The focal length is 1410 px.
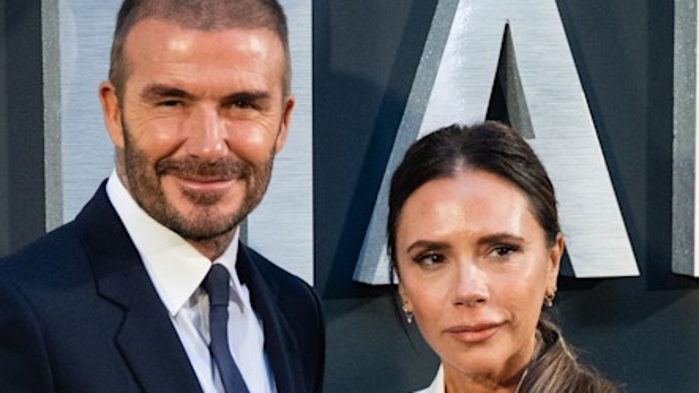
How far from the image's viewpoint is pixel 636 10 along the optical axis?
301 cm

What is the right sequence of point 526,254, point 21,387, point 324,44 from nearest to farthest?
1. point 21,387
2. point 526,254
3. point 324,44

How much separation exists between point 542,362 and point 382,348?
85 cm

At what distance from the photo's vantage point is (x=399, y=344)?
2.90 m

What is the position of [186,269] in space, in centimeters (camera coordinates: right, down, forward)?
(-22, 10, 187)

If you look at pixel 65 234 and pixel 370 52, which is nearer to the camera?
pixel 65 234

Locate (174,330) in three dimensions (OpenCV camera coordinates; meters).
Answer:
(-0.23, 0.18, 1.84)

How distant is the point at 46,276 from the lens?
1.78 m

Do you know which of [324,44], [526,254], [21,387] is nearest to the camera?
[21,387]

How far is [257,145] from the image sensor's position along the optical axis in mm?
1827

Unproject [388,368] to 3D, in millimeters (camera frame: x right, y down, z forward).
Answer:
(81, 355, 2898)

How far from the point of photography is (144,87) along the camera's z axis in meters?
1.80

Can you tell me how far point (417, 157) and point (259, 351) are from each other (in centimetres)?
38

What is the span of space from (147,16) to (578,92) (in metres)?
1.29

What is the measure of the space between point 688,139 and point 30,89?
135cm

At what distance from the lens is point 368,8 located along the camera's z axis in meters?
2.84

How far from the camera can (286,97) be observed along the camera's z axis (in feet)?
6.28

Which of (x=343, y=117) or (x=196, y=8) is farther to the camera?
(x=343, y=117)

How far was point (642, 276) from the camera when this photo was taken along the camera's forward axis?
3.04 meters

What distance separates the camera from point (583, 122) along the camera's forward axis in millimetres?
2885

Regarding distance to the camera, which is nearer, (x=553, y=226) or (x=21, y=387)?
(x=21, y=387)

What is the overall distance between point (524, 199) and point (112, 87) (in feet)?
2.02

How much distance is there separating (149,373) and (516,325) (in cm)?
55
